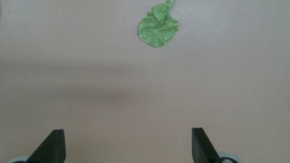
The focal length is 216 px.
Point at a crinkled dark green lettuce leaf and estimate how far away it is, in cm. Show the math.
Position in the image: (158, 27)
Edge pixels: (149, 12), (174, 34)
Size in pixels = √((174 - 149)² + (34 - 12)²) = 33 px
Real size ≈ 9.8 cm
Distance = focal length · real size / size in pixels = 216 · 9.8 / 33 = 64.1 cm
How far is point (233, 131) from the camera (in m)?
0.648
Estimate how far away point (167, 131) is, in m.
0.653
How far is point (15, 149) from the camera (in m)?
0.670
